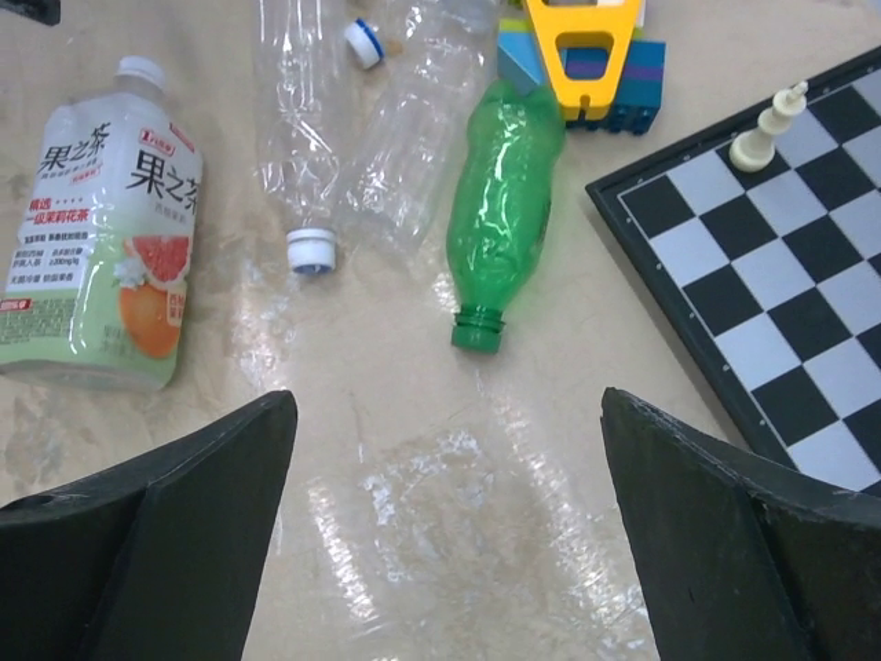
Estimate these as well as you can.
<question>Seen from the wrist camera, is moving the white cap at [310, 247] toward the chessboard at [760, 265] a move to the right or to the left?
A) left
B) right</question>
<answer>B</answer>
<question>Is the green bottle within the 370 millimetres mark from the gripper's fingertips when measured in a straight line?
A) No
B) Yes</question>
<answer>B</answer>
<question>To reach the green bottle, which vertical direction in the picture must the white cap at [310, 247] travel?
A) up
B) down</question>
<answer>A</answer>
<question>Moving the gripper 370 millimetres ahead, are its fingertips left short of the white cap at [310, 247]?
A) No
B) Yes</question>
<answer>A</answer>
